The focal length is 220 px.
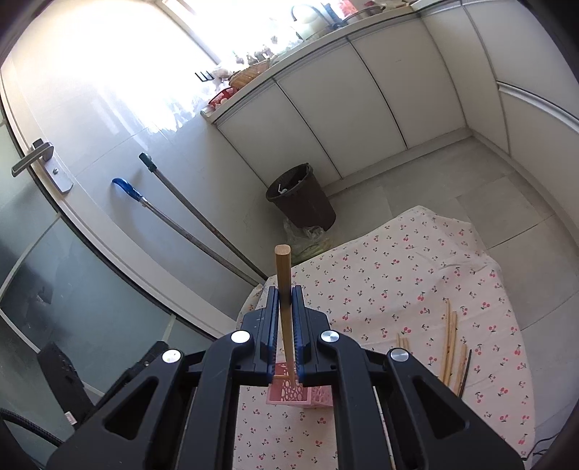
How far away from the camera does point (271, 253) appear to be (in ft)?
3.51

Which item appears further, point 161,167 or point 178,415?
point 161,167

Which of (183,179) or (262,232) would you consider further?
(262,232)

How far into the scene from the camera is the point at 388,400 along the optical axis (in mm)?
54

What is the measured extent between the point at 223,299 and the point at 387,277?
54.0cm

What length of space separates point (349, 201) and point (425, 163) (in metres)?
0.48

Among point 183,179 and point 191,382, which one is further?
point 183,179

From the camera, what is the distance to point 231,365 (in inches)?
2.47

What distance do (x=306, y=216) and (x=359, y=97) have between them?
2.051ft

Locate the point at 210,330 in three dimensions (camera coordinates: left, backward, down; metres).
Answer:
(0.194, -0.520, 0.237)

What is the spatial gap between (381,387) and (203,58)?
6.229ft

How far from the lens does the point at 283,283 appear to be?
4.58 inches

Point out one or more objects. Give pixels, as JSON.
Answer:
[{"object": "pink basket", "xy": [300, 396]}]

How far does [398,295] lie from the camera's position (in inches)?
14.37

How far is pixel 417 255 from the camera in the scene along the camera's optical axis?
393 mm

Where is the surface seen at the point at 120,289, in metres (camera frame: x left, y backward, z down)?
(0.356, -0.376, 0.110)

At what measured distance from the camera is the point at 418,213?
457 mm

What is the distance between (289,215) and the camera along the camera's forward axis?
41.56 inches
